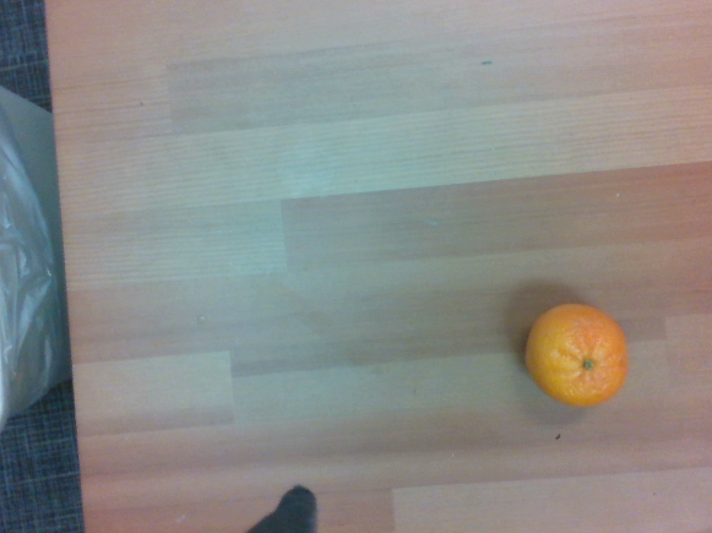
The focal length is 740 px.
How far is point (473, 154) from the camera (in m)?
0.405
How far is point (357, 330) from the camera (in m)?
0.402
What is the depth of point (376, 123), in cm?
40.7
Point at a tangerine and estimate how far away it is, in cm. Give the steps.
Position in the image: (577, 354)
Endpoints: (576, 304), (576, 406)
Span in the image = 406 - 304 = 102 px
Physical span: about 5.0 cm
Depth = focal length * physical span / span in the image = 740 * 5.0 / 102 = 36.3 cm
